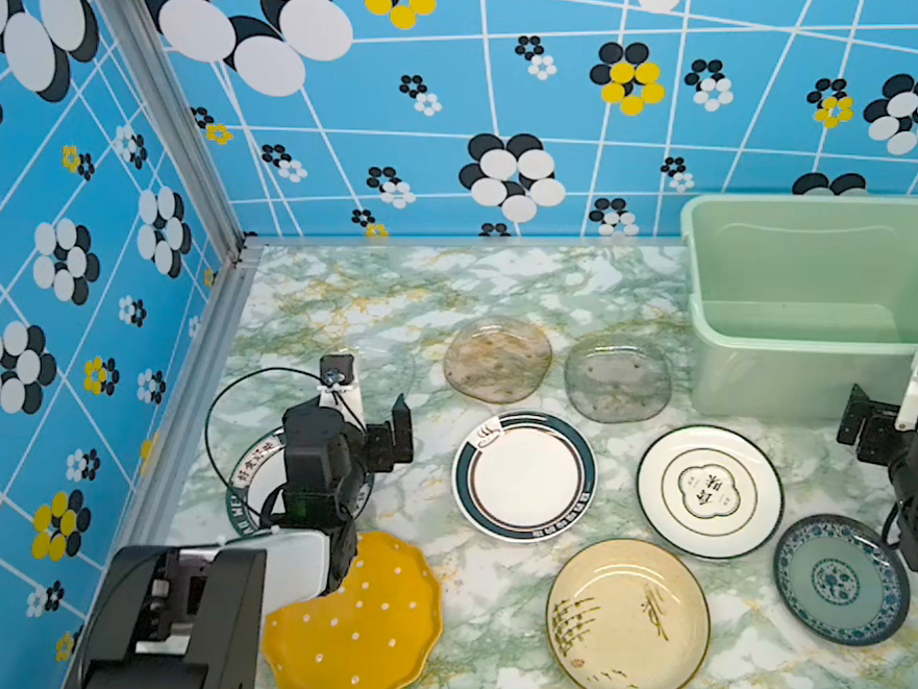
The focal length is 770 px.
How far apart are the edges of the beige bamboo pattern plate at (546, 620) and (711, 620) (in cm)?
17.9
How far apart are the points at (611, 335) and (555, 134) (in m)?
0.304
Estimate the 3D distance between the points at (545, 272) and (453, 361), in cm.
21.9
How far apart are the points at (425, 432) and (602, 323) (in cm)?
30.2
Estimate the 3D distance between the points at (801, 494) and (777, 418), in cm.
10.8
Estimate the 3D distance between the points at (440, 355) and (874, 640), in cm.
63.7
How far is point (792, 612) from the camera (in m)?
0.850
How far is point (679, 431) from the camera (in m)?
0.991
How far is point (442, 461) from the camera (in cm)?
98.7
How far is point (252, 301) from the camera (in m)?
1.158
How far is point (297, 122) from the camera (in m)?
1.098
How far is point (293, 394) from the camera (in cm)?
104.7
